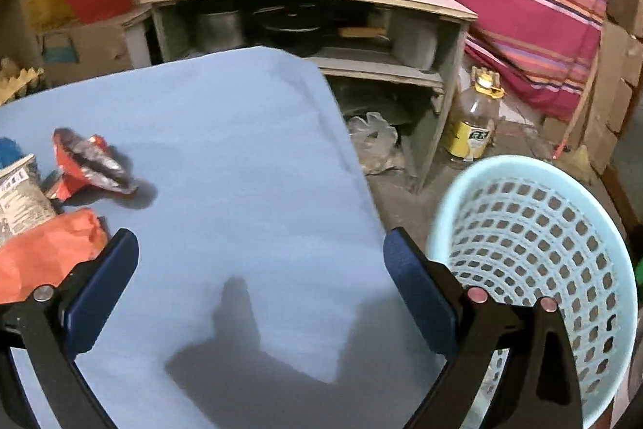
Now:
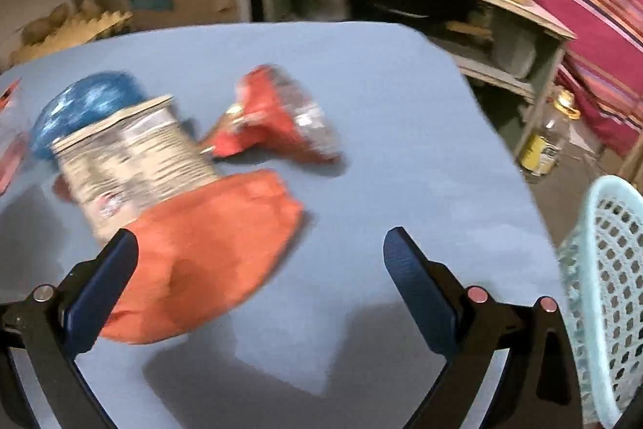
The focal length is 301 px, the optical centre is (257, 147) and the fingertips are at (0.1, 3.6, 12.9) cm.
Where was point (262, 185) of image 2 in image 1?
[83, 220]
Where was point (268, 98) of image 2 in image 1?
[63, 154]
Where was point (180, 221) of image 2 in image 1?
[24, 251]
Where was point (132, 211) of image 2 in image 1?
out of view
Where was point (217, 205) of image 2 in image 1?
[50, 238]
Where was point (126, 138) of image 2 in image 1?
out of view
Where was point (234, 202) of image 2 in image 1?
[62, 235]
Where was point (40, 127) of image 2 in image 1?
out of view
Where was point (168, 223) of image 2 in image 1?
[16, 253]
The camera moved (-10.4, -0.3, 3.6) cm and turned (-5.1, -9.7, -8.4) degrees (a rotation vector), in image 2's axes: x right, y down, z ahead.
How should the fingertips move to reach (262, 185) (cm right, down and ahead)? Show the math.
Match in image 1: (83, 220)
Lens distortion: too large to triangulate
Depth ≈ 17.7 cm
Right of the camera = (x - centre x) · depth / focal length = (262 - 257) · 17.7 / 301 = 0.3 cm
Down from the camera = (y - centre y) · depth / focal length = (185 - 147) · 17.7 / 301 = 2.2 cm
From the fingertips = (right, down, depth) - fingertips = (0.3, 2.2, 17.7) - (0.1, 3.6, 12.9) = (0.2, -1.4, 4.8) cm
Would the fingertips close on that exact spot? no
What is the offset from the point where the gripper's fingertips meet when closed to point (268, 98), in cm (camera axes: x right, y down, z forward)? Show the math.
Match in image 1: (63, 154)
Lens distortion: too large to triangulate
Depth ≈ 15.6 cm
Right of the camera = (x - centre x) · depth / focal length = (268 - 257) · 15.6 / 301 = 0.6 cm
Down from the camera = (y - centre y) · depth / focal length = (98 - 147) · 15.6 / 301 = -2.5 cm
From the fingertips = (right, down, depth) - fingertips = (0.6, -2.5, 15.6) - (0.1, 3.6, 12.9) = (0.5, -6.1, 2.7) cm
Would the fingertips close on that exact spot? no
